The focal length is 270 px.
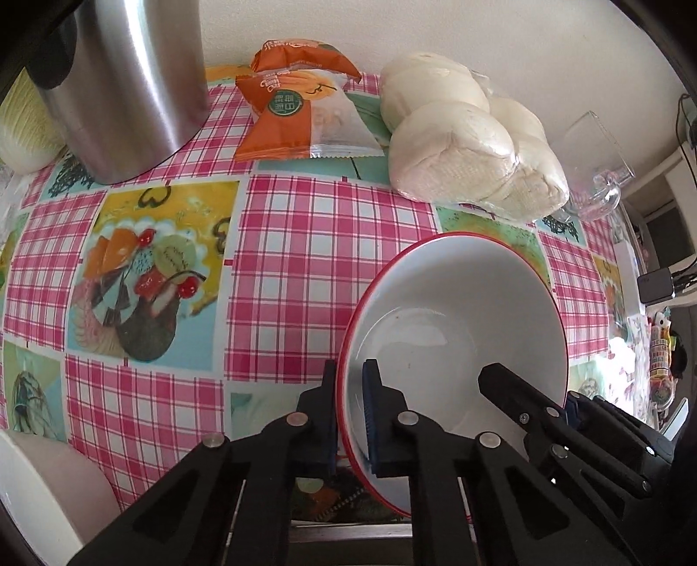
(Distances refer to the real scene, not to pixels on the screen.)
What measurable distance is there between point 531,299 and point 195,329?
17.0cm

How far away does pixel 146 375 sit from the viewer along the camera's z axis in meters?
0.11

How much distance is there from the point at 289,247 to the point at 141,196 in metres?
0.12

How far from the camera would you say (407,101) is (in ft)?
0.43

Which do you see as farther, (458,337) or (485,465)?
(458,337)

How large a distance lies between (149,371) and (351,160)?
0.18 m

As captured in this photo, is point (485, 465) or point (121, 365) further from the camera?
point (121, 365)

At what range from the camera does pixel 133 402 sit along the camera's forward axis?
0.10 metres

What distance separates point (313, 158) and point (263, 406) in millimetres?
156

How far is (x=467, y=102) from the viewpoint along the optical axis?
0.12 meters

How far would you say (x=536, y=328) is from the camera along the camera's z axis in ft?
0.36

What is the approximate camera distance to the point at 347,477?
0.400 feet

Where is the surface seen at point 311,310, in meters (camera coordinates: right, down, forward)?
(-0.019, 0.006, 0.138)

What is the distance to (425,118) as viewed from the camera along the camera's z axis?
4.56 inches

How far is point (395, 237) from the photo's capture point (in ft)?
0.52

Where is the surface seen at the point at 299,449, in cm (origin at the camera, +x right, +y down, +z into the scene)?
(-1.4, 4.4, 6.9)

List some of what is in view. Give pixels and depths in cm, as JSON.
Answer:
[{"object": "red-rimmed bowl", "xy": [453, 314], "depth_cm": 14.2}, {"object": "checked tablecloth", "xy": [305, 244], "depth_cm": 14.6}]

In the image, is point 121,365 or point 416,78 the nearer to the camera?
point 121,365
